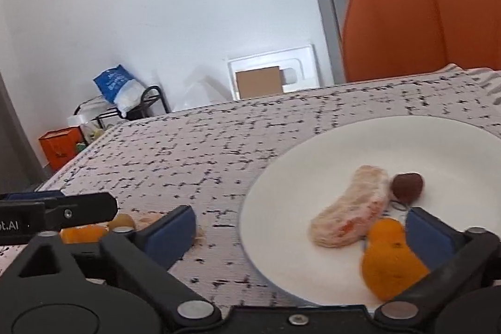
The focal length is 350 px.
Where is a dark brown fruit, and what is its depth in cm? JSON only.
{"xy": [406, 187], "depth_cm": 24.3}
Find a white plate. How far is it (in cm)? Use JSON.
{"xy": [478, 181], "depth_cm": 23.2}
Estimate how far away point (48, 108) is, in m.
2.157
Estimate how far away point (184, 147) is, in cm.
43.9
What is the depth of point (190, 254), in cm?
25.7
